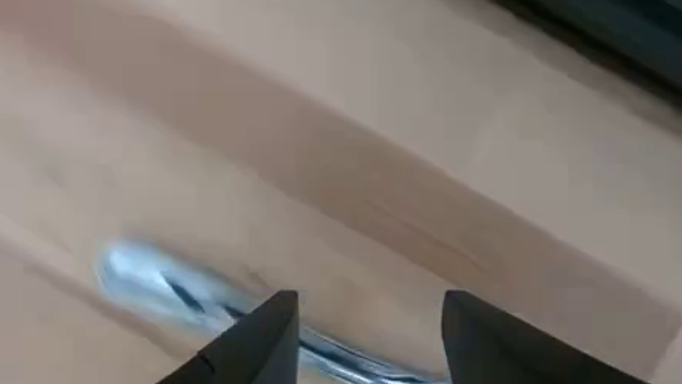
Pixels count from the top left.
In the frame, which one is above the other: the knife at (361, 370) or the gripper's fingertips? In the frame, the gripper's fingertips are above the knife at (361, 370).
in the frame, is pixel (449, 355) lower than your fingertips Yes.
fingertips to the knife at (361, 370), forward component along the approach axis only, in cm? Estimated 3.6 centimetres.
